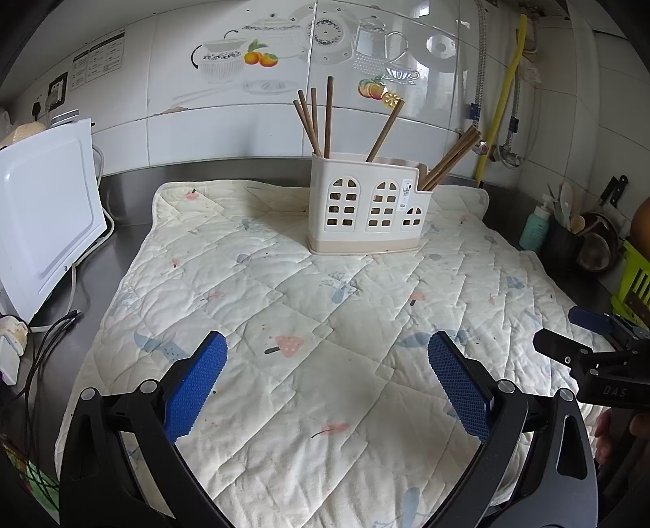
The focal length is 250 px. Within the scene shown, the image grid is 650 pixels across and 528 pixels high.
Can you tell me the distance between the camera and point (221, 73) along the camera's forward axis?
340mm

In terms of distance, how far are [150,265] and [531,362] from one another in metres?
0.534

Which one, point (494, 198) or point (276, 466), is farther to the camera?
point (494, 198)

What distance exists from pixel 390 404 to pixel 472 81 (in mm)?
677

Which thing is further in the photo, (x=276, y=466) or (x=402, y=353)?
(x=402, y=353)

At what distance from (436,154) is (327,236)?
0.370m

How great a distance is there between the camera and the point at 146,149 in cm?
38.1

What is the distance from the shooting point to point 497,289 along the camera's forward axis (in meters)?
0.337

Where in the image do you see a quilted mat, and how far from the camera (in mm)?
(309, 325), 255 mm

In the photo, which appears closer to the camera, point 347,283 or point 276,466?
point 276,466

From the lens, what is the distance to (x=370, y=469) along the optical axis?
0.442 feet

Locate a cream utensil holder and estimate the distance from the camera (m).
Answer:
(368, 207), 0.350 m

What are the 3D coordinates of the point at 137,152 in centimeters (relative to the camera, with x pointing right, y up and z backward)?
(-40.2, 23.4, -37.7)

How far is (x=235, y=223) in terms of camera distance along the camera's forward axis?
435 mm

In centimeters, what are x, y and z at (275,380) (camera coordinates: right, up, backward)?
(-4.5, -10.2, -19.6)

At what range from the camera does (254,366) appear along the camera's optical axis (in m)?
0.205

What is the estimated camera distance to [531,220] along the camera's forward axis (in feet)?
1.591

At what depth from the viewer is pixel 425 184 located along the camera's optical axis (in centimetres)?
35.4

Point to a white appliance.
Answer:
(42, 211)

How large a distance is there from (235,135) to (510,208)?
77.3 cm
